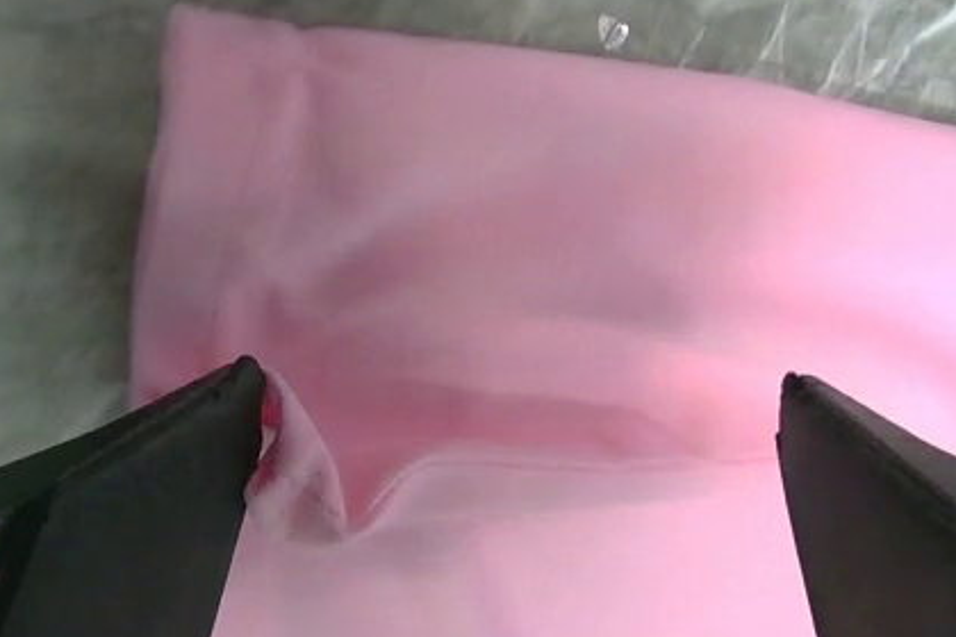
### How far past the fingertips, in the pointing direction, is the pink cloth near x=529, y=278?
4.5 cm

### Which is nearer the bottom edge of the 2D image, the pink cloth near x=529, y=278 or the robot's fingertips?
the robot's fingertips

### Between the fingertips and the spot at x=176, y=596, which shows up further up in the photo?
the fingertips

